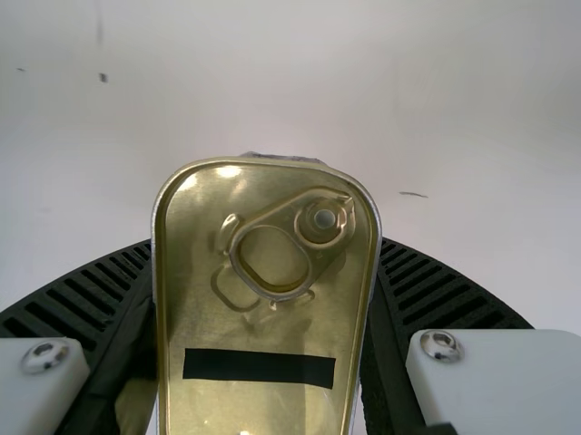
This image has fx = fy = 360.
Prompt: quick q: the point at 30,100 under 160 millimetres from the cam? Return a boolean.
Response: False

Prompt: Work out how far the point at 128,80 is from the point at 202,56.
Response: The actual distance between the point at 128,80 and the point at 202,56 is close to 59 millimetres.

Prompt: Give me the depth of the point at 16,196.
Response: Looking through the camera, the point at 16,196 is about 255 millimetres away.

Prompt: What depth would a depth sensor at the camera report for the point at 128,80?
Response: The distance between the camera and the point at 128,80 comes out to 266 millimetres.

